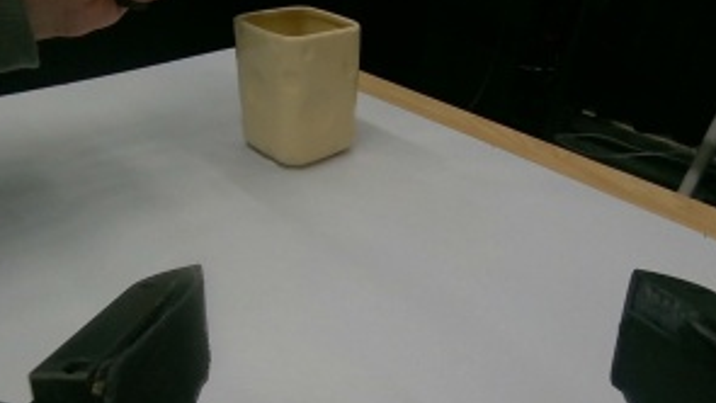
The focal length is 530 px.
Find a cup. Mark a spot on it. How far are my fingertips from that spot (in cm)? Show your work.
Where the fingertips would meet: pixel (400, 304), depth ≈ 11.2 cm
Cup: pixel (297, 83), depth ≈ 40.6 cm
Forward = object depth - fingertip depth = 40.6 - 11.2 = 29.4 cm
Right of the fingertips ≈ -5.6 cm
Down from the fingertips ≈ -15.3 cm
Distance = √(forward² + right² + down²) = √(29.4² + (-5.6)² + (-15.3)²) = 33.6 cm
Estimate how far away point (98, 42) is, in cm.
67.2
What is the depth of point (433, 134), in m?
0.530
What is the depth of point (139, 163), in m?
0.451
